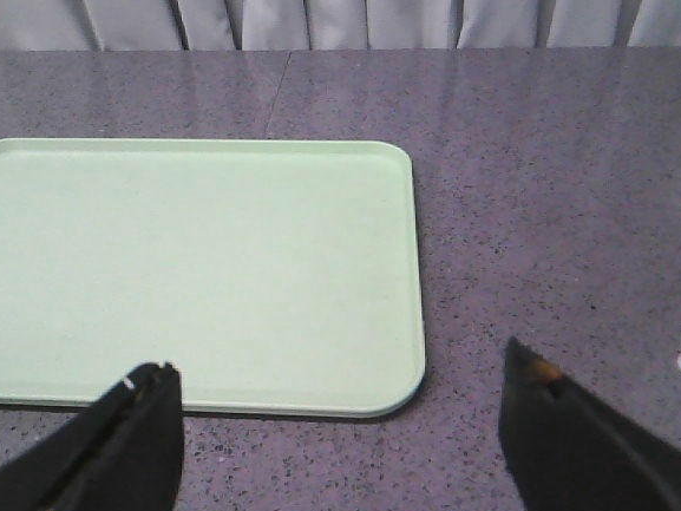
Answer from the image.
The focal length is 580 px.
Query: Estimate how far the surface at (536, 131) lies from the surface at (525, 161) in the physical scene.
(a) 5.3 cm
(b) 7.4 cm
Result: a
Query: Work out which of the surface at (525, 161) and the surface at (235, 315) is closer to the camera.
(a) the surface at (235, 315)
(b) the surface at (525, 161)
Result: a
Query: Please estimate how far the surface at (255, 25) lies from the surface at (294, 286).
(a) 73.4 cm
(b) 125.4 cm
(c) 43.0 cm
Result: c
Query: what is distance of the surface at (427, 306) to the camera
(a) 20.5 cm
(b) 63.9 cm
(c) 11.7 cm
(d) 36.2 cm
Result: d
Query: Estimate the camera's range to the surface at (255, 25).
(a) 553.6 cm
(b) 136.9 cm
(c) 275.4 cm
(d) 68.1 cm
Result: d
